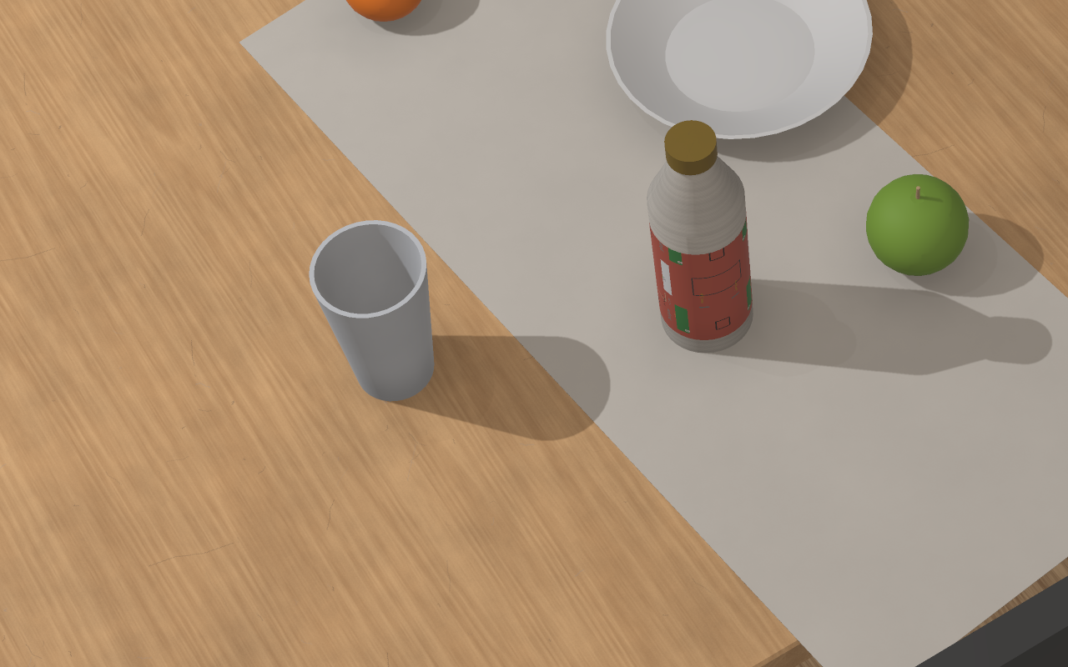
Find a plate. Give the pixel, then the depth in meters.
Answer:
[738,59], 1.824 meters

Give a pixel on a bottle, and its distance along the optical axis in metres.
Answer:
(700,243), 1.605 metres

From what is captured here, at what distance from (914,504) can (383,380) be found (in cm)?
33.3

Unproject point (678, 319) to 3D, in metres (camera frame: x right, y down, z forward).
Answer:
(0.089, -0.008, 1.682)

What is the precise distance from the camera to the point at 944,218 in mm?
1677

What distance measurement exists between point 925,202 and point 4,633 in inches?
24.40

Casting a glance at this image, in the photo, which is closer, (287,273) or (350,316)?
(350,316)

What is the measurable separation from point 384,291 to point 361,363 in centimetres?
5.4

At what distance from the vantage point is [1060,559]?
1601mm

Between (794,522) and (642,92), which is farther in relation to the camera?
(642,92)

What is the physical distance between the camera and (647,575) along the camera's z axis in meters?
1.624

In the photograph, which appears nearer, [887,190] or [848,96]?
[887,190]

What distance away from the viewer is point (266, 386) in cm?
172.7

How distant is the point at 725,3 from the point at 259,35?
1.055ft

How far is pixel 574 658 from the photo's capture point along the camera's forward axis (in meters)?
1.600

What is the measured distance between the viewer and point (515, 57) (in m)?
1.850

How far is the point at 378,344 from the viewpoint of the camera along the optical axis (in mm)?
1643

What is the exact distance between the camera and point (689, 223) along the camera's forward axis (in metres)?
1.595

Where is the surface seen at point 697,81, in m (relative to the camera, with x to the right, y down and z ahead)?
(0.109, -0.168, 1.818)
